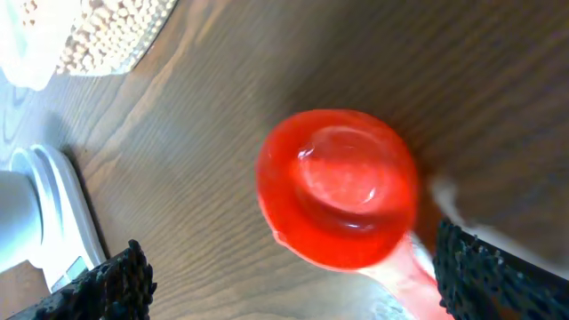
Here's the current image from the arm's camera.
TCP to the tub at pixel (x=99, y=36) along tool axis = 12.5 cm
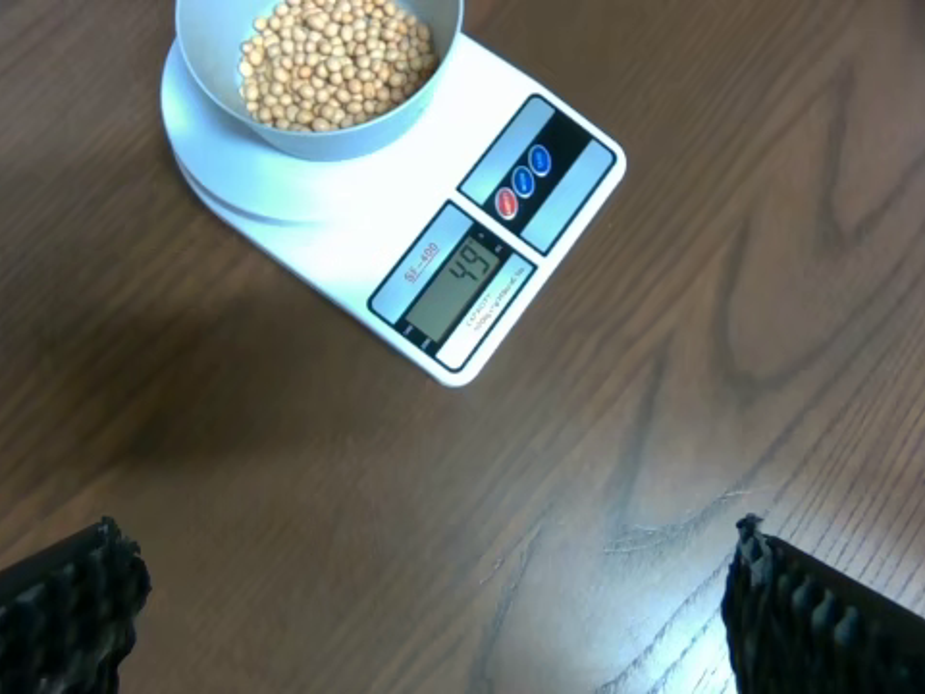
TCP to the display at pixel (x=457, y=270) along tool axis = 21.8 cm
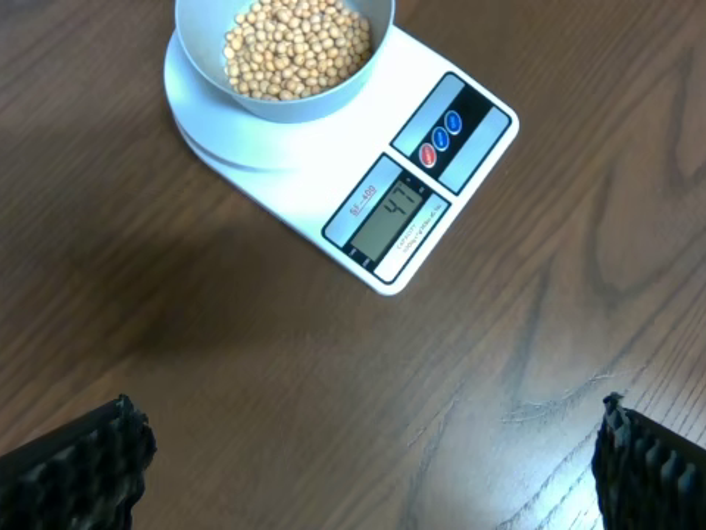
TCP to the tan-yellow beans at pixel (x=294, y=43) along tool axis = 24.6 cm
